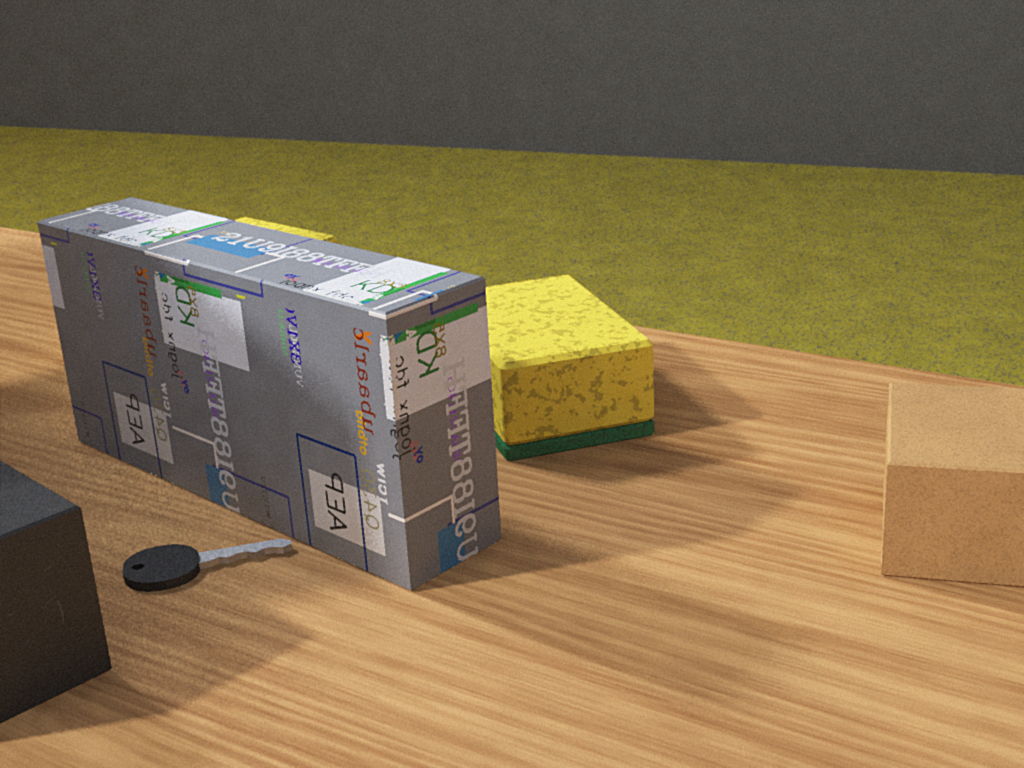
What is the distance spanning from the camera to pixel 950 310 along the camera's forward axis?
7.844 ft

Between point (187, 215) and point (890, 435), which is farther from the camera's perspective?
point (187, 215)

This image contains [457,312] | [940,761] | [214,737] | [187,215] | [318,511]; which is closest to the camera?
[940,761]

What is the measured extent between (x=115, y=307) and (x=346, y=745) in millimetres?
206

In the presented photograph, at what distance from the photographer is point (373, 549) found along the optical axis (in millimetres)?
418

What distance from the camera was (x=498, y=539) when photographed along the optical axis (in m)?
0.438

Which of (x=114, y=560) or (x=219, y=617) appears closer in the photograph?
(x=219, y=617)

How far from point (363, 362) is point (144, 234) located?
12.6 cm

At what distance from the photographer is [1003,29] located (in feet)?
10.348

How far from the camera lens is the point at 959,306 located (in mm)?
2408

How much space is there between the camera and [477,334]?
16.10 inches

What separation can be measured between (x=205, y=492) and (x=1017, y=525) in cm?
26.9

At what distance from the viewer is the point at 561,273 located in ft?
8.906

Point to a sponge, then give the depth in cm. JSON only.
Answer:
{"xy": [564, 370], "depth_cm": 48.8}

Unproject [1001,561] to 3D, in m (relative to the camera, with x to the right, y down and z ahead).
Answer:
(0.143, 0.052, 0.394)

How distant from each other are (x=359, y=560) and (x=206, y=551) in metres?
0.052

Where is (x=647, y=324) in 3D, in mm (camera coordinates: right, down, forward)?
(241, -106, 2406)

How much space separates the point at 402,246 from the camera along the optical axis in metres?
2.959
